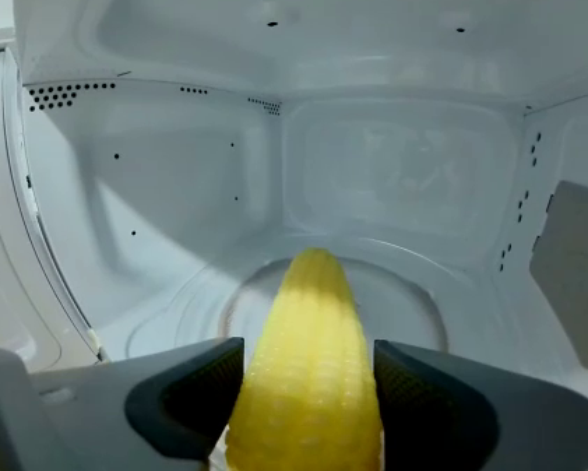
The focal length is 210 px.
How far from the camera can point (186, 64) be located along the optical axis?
12.7 centimetres

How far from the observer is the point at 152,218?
6.96 inches

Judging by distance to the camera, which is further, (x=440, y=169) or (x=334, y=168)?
(x=334, y=168)

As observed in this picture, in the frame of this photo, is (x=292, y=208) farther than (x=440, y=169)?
Yes

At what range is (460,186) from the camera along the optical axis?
17.9cm

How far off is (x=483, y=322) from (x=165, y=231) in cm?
29.1

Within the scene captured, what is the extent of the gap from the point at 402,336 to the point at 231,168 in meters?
0.241

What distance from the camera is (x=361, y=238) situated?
0.252 m

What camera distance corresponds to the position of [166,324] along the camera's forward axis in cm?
14.0

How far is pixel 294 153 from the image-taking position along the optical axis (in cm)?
27.1

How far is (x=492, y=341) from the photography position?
10.6 centimetres

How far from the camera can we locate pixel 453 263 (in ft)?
0.622

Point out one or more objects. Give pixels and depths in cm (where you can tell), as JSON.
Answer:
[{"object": "round glass plate", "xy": [428, 299]}, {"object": "microwave", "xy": [391, 162], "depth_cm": 21.2}]

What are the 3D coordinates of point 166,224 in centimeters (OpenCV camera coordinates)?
(-12.3, -1.1, 18.9)

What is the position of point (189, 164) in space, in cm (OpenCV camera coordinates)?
(-10.3, -7.0, 19.4)

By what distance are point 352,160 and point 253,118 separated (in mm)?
128

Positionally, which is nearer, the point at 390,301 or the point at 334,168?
the point at 390,301

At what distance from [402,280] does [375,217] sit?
0.087 meters
